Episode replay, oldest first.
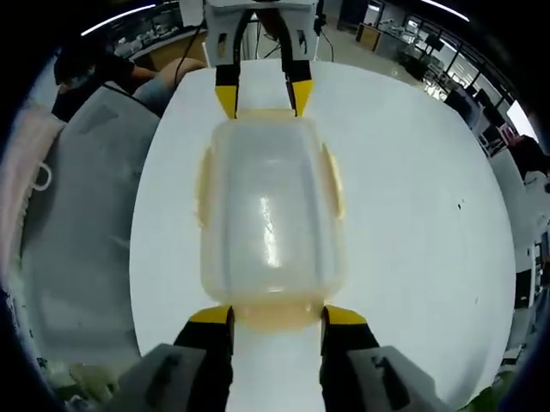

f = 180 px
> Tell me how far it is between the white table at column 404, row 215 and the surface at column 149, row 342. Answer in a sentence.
Measured point to point, the white table at column 404, row 215 and the surface at column 149, row 342 are 39.7 centimetres apart.
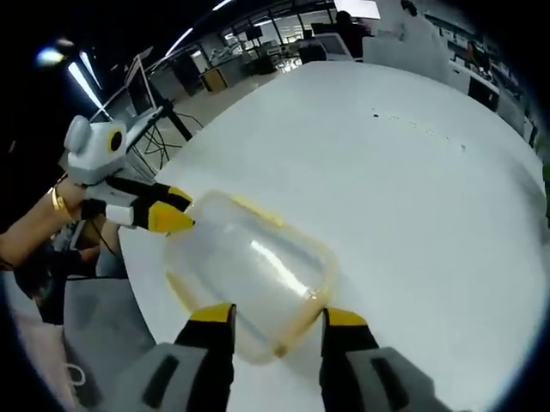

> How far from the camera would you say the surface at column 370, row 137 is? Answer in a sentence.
The camera is separated from the surface at column 370, row 137 by 26.8 centimetres.
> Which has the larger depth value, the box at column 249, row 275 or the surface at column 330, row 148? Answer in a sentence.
In terms of distance to the camera, between the box at column 249, row 275 and the surface at column 330, row 148 the larger belongs to the surface at column 330, row 148.
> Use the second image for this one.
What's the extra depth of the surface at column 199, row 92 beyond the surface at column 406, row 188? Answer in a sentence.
The camera's distance to the surface at column 199, row 92 is greater than its distance to the surface at column 406, row 188 by 389.6 centimetres.
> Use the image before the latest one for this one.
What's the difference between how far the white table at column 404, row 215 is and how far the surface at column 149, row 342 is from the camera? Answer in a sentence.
The front-to-back separation from the surface at column 149, row 342 back to the white table at column 404, row 215 is 6.5 centimetres.
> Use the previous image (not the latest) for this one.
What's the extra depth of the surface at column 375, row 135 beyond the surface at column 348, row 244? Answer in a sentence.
How much farther the surface at column 375, row 135 is than the surface at column 348, row 244 from the camera: 6.2 centimetres.
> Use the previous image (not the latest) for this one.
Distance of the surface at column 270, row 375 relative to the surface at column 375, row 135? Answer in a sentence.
As the crow flies, the surface at column 375, row 135 to the surface at column 270, row 375 is 39.5 centimetres.
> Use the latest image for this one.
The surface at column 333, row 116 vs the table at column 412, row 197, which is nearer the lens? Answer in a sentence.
Between the surface at column 333, row 116 and the table at column 412, row 197, the one more in the foreground is the table at column 412, row 197.
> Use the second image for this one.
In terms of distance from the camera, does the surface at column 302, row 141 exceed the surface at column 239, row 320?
yes
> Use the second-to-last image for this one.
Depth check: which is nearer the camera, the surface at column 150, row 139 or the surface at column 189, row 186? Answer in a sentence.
Of the surface at column 189, row 186 and the surface at column 150, row 139, the one nearer the lens is the surface at column 189, row 186.
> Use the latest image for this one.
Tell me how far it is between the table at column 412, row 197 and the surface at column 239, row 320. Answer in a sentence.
The actual distance between the table at column 412, row 197 and the surface at column 239, row 320 is close to 27.3 centimetres.
